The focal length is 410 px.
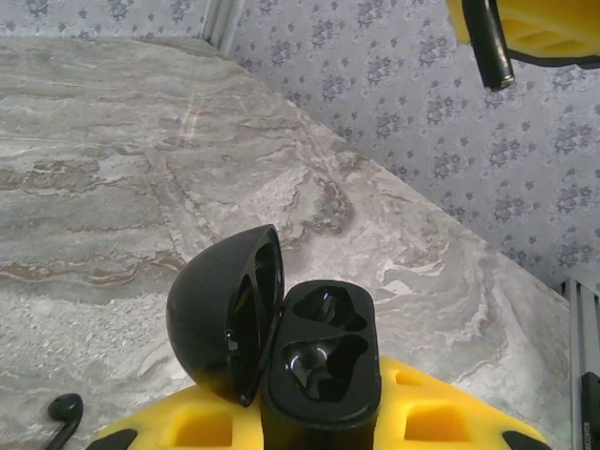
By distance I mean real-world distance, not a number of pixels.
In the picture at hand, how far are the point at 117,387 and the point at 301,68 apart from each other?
619 mm

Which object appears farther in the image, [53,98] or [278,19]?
[278,19]

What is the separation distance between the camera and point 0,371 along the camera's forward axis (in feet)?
0.732

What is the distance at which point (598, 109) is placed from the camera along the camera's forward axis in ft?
1.728

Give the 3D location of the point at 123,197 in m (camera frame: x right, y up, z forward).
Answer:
(-0.152, 0.024, 0.358)

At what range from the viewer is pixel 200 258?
7.7 centimetres

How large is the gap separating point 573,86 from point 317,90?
38.4 centimetres

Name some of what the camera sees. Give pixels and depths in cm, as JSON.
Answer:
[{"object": "lid", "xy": [223, 311], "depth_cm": 6.3}, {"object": "case", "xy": [322, 374], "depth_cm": 7.6}]

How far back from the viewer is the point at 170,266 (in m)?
0.323

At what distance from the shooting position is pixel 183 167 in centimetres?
42.4

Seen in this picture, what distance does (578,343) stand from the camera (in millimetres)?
483

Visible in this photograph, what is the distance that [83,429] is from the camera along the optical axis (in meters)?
0.218

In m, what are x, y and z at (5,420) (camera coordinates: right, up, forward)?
(-0.148, -0.098, 0.208)

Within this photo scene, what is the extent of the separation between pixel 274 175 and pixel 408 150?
29.2 cm

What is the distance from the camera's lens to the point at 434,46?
1.982 feet

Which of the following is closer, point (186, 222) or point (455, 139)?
point (186, 222)

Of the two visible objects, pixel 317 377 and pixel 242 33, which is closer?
pixel 317 377

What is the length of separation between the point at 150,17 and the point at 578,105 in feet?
2.081
